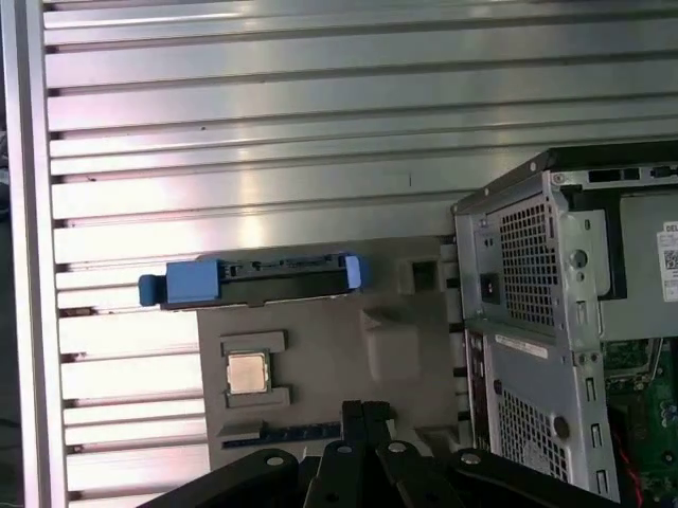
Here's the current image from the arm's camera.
* **viewer distance to the spot at pixel 603,213:** 210mm
* **range to the spot at pixel 574,33:** 391mm
* **the spot at pixel 430,145 depth:** 384mm
* **the spot at pixel 104,347 camera range:** 370mm
* **closer to viewer the spot at pixel 501,312 vs the spot at pixel 634,62:** The spot at pixel 501,312
* **the spot at pixel 512,39 observed depth:** 390mm
* **range the spot at pixel 501,312 to the spot at pixel 512,39:** 259mm
